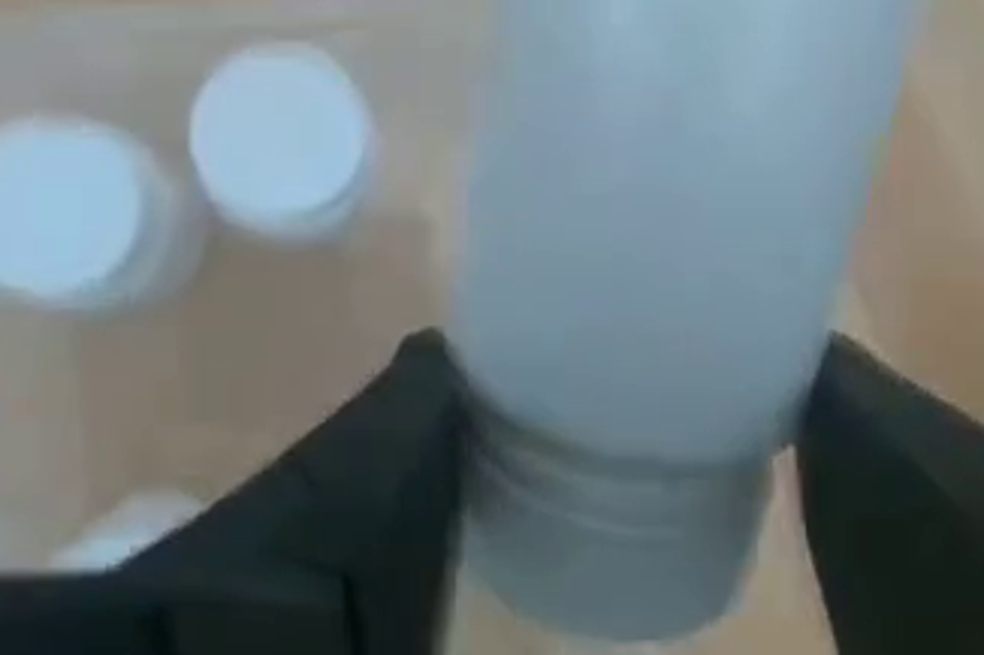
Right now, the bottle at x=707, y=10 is five centimetres from the gripper tips.
